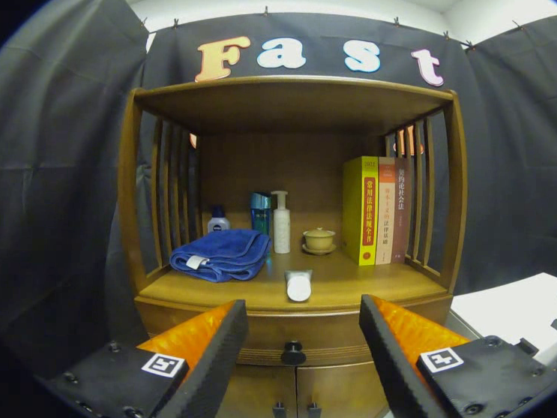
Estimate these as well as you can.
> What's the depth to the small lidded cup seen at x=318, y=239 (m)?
I'd say 0.597 m.
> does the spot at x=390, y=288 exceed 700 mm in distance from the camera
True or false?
false
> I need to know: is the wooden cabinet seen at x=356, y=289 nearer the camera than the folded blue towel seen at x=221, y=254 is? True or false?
true
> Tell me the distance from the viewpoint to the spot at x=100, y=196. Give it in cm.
Somewhere near 75.9 cm.
